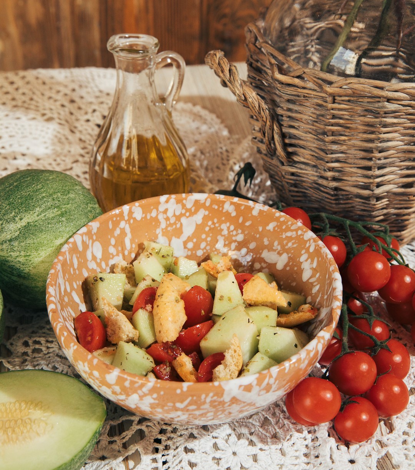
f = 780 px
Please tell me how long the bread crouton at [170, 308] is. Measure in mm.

roughly 44 millimetres

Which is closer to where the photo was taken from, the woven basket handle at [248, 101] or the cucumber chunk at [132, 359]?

the cucumber chunk

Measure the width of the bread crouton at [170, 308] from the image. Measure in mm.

roughly 20 millimetres

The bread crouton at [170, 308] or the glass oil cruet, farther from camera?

the glass oil cruet

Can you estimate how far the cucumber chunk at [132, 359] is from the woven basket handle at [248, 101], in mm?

roughly 221 millimetres

